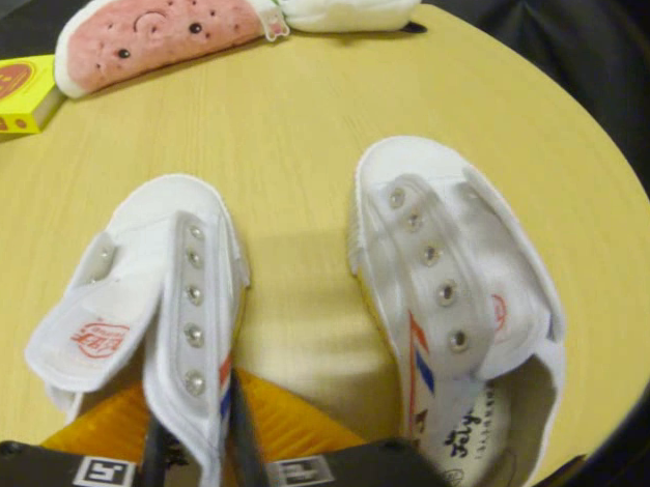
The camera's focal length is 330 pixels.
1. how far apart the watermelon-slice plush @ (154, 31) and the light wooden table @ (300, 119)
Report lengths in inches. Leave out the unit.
8.6
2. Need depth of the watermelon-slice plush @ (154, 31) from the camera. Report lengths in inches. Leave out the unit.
10.3
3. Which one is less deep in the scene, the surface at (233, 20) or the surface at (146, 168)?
surface at (146, 168)
